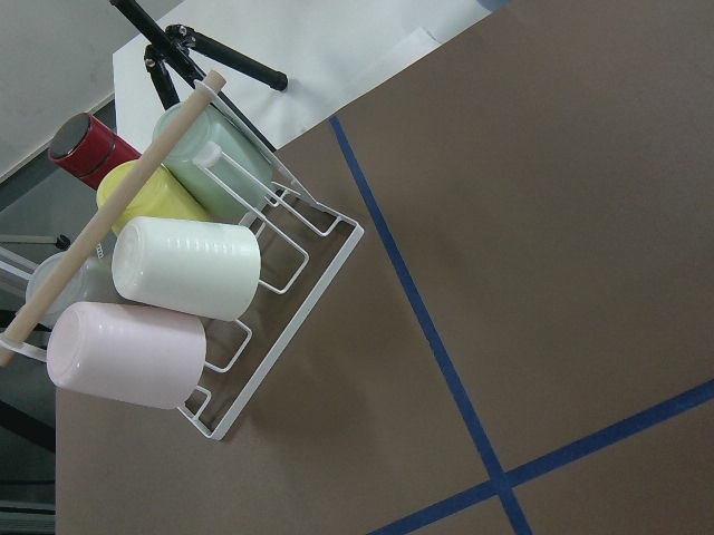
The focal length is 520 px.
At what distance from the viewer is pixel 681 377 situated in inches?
12.63

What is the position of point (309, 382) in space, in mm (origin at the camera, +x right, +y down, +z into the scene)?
(-40, 94, 432)

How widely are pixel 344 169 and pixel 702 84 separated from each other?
306 mm

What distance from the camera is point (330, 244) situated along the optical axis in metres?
0.478

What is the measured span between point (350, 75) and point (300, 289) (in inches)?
15.63

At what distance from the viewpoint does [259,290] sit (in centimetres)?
49.2

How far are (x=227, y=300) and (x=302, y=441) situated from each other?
130 millimetres

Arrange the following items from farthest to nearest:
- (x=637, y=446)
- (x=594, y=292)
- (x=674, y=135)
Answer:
1. (x=674, y=135)
2. (x=594, y=292)
3. (x=637, y=446)

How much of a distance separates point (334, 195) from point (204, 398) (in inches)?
8.85

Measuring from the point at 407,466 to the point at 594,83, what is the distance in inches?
13.65

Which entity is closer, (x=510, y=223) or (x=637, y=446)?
(x=637, y=446)

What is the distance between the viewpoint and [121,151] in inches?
21.23

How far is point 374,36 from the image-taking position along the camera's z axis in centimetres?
75.0

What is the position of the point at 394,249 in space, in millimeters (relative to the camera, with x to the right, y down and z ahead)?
(32, -19, 452)

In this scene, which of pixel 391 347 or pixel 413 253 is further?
pixel 413 253

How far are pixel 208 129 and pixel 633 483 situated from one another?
36.4 centimetres

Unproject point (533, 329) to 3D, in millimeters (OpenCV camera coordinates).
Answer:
(126, 42, 372)

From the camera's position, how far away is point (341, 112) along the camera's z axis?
1.817 ft

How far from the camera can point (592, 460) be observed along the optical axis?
12.68 inches

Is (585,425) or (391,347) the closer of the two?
(585,425)

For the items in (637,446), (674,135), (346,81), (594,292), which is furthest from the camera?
(346,81)

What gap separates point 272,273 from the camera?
49.3 centimetres

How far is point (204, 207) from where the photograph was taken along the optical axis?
1.367 feet
